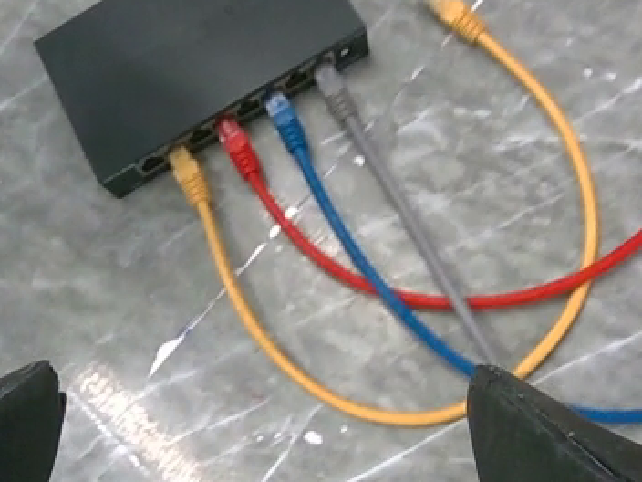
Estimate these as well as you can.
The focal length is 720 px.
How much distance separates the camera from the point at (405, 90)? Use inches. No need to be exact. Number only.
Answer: 15
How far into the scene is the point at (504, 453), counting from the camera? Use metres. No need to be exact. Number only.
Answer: 0.13
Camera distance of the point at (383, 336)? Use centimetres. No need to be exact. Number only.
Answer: 35
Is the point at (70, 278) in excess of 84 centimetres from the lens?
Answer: Nope.
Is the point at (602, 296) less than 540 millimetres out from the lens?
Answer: Yep.
